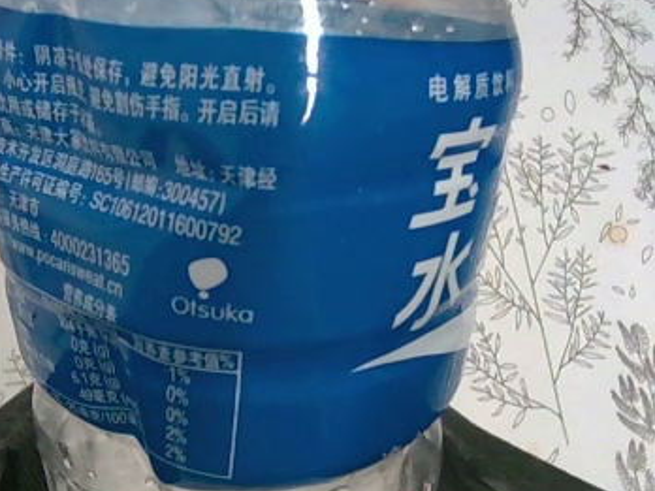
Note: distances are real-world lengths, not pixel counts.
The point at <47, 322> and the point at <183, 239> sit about 2.4 cm from each other.
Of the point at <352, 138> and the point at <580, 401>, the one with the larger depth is the point at <580, 401>.
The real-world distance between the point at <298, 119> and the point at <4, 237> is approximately 3.9 cm.
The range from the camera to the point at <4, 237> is 8.0 cm.
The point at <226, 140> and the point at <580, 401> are 29.5 cm apart.
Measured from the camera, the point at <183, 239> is 6.7 cm away.
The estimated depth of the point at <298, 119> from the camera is 6.3 cm.
